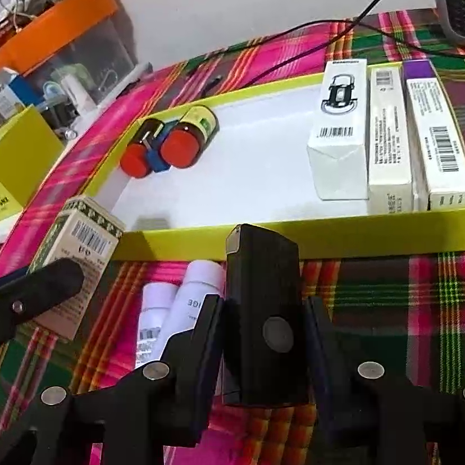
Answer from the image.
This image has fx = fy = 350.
**Question:** To centre the white box at pixel x=337, y=143, which direction would be counterproductive to pan, right or left?
**Answer:** left

**Question:** If the white box at pixel x=337, y=143 were nudged away from the picture's centre line, which way would it travel, right or left?
**Answer:** right

